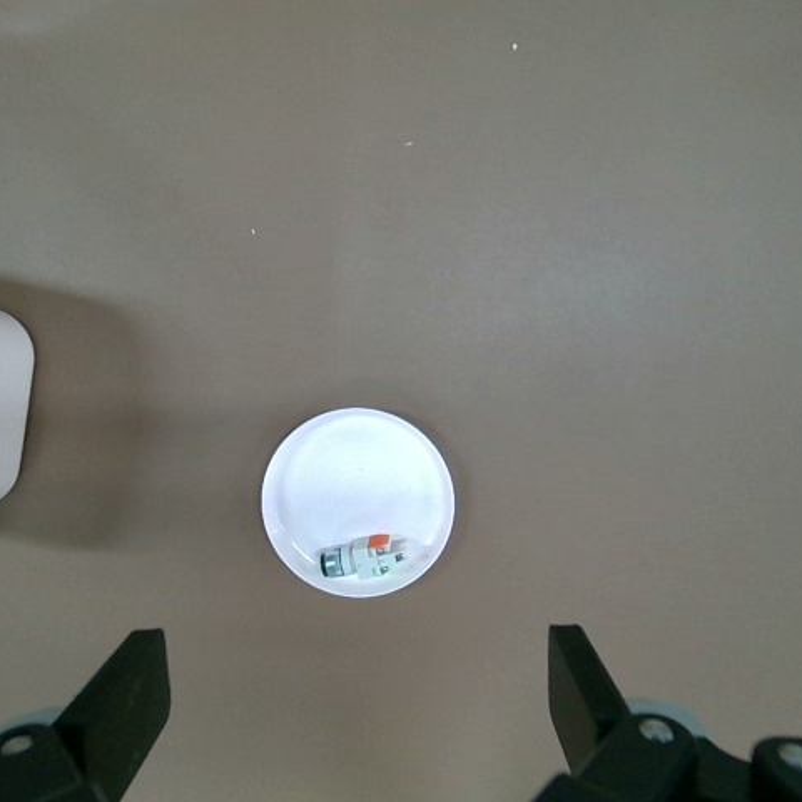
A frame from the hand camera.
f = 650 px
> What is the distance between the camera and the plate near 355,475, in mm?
Somewhere near 624 millimeters.
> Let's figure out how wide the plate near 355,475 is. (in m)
0.182 meters, roughly.
